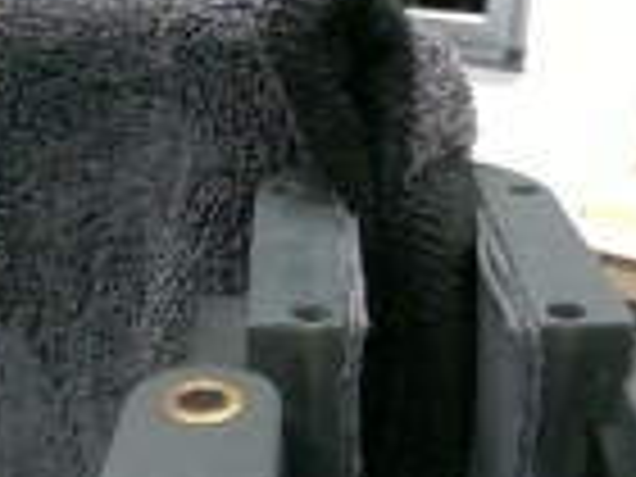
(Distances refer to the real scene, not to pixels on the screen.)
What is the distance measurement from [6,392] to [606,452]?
109 mm

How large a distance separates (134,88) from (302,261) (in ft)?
0.18

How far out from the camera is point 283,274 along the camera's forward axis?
0.08m

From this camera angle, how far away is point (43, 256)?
0.483 ft

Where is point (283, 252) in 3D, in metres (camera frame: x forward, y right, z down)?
(0.088, -0.003, 0.001)

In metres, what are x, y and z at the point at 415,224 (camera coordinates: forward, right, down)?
(0.097, 0.009, -0.001)

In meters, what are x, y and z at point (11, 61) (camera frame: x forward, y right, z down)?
(0.148, -0.047, -0.027)

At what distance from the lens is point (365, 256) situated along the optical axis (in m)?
0.10

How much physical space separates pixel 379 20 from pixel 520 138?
4.320 feet

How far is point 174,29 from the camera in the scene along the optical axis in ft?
0.40

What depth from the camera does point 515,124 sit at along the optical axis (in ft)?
4.52

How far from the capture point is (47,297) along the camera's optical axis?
0.15 metres

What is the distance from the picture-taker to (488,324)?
0.09 metres

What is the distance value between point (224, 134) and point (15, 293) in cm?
5.7

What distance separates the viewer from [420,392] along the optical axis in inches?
3.72

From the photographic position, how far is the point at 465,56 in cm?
138.2
